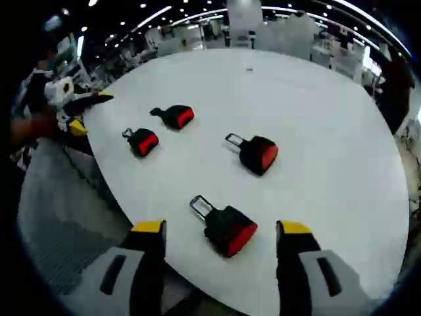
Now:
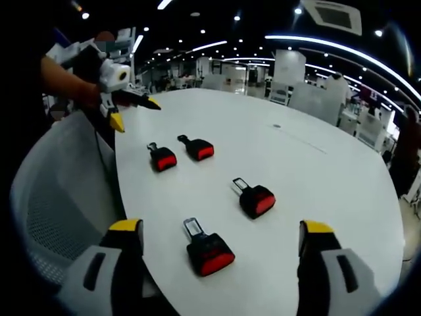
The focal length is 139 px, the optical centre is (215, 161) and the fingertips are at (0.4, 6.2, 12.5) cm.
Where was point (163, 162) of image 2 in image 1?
[144, 145]
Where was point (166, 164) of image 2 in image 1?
[148, 146]
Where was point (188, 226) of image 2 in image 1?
[197, 207]
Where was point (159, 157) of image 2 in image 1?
[138, 141]
